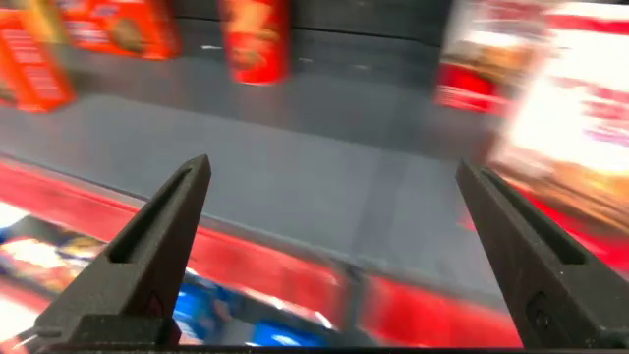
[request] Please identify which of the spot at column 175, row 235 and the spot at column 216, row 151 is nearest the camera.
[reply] spot at column 175, row 235
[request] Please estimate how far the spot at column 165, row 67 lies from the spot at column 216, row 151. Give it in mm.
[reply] 228
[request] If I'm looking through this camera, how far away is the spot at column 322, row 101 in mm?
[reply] 412
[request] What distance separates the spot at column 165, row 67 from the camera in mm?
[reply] 468
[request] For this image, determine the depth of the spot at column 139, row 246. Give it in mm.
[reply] 84
